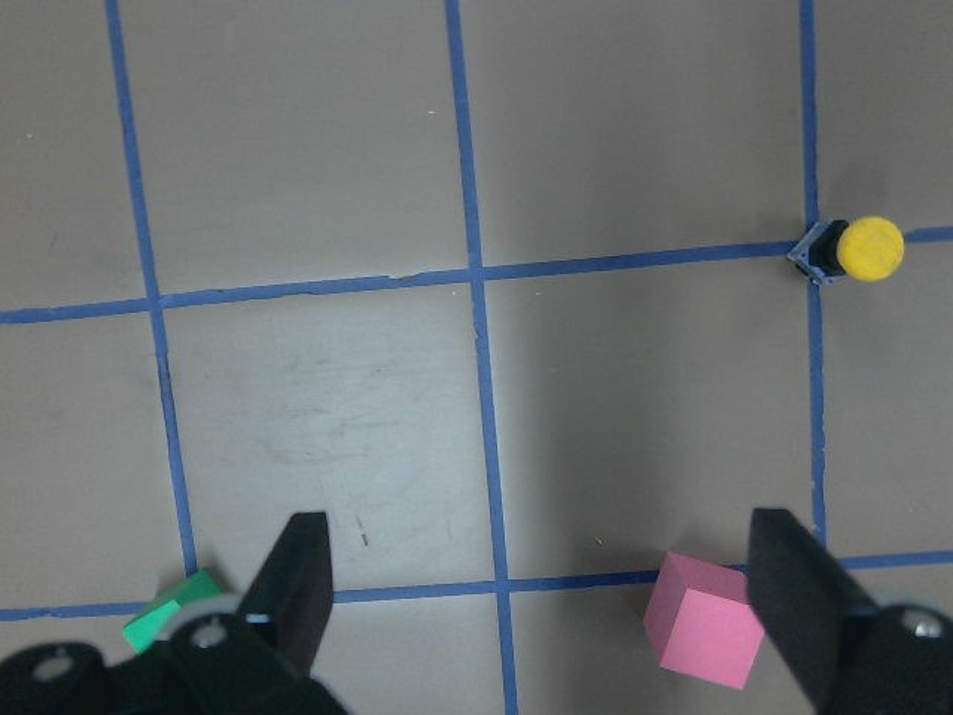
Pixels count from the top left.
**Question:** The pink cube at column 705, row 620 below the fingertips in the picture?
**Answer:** Yes.

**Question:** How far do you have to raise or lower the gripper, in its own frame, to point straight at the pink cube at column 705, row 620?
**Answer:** Down by 20.1 cm.

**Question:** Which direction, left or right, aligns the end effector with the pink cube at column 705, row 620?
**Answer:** Right.

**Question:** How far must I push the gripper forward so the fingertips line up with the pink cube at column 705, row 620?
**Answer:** 27.8 cm.

